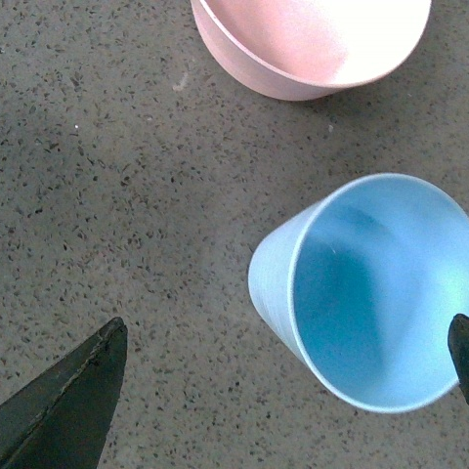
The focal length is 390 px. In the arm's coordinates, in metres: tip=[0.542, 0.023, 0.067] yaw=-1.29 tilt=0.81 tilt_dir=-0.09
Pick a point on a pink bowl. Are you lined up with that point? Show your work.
Pink bowl: pixel (289, 49)
Spot straight below the gripper: (201, 324)
Offset right in the picture ≈ 0.035 m
Offset up in the picture ≈ 0.143 m
Picture right, in the arm's axes = (cos(yaw), sin(yaw)) = (cos(-1.29), sin(-1.29)) = (0.277, -0.961)
Picture up, in the arm's axes = (-sin(yaw), cos(yaw)) = (0.961, 0.277)
Move = offset right · picture right + offset up · picture up = 0.035 · (0.277, -0.961) + 0.143 · (0.961, 0.277) = (0.147, 0.006) m
Target = tip + move = (0.542, 0.023) + (0.147, 0.006) = (0.689, 0.029) m
Distance to move = √(0.147² + 0.006²) = 0.147 m
Lined up (within 0.02 m)? 0.147 ≥ 0.02, so no
